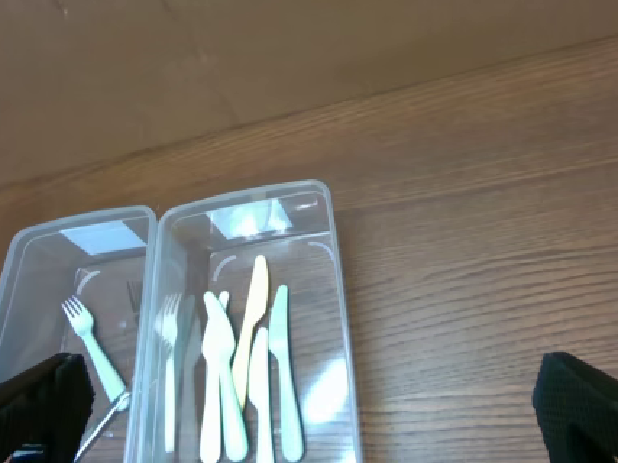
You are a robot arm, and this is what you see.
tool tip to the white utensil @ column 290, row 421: 39.9 cm
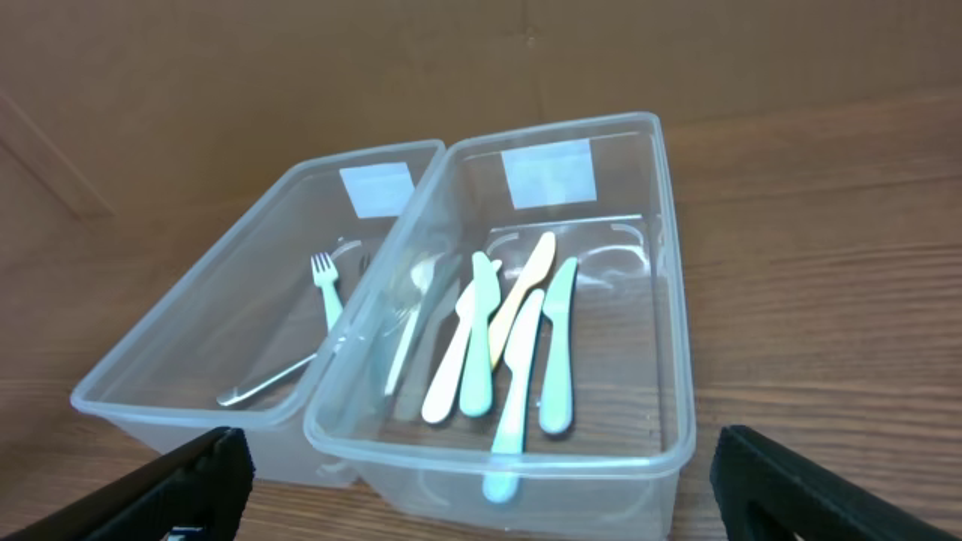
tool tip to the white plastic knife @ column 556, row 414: 22.9 cm
